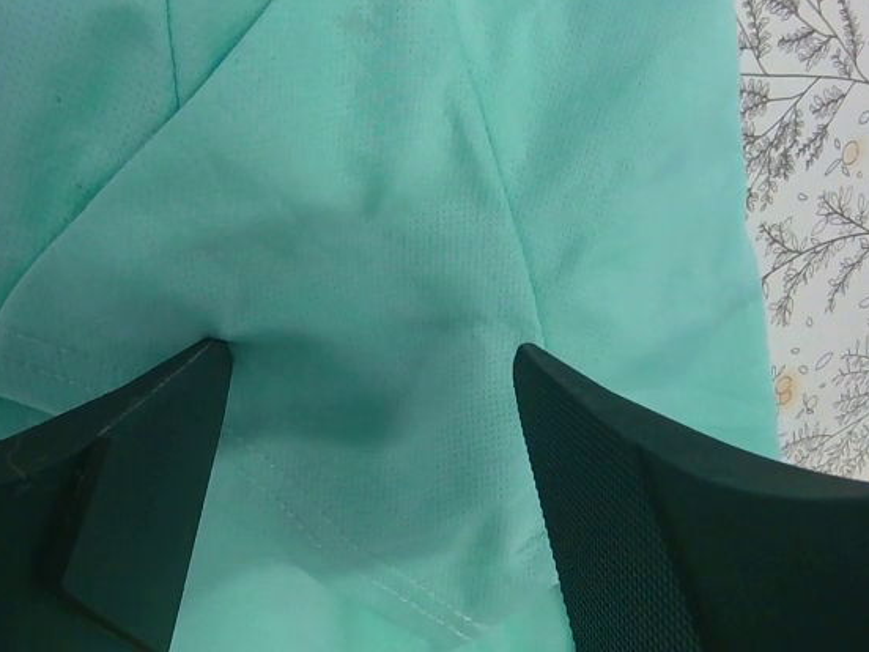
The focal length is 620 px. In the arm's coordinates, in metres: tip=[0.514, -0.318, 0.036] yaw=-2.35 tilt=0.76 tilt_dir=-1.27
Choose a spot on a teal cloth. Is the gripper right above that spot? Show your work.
Teal cloth: pixel (375, 140)
Spot straight below the gripper: (344, 337)
Gap right in the image ≈ 0.007 m
Gap up in the image ≈ 0.050 m
Image right, in the arm's axes = (cos(yaw), sin(yaw)) = (cos(-2.35), sin(-2.35)) = (-0.703, -0.711)
Image up, in the arm's axes = (-sin(yaw), cos(yaw)) = (0.711, -0.703)
Move = gap right × image right + gap up × image up = 0.007 × (-0.703, -0.711) + 0.050 × (0.711, -0.703) = (0.031, -0.040) m
Goal = tip + move = (0.514, -0.318) + (0.031, -0.040) = (0.545, -0.358) m
Distance to move = √(0.031² + (-0.040)²) = 0.051 m
Lined up (within 0.02 m)? 0.051 ≥ 0.02, so no
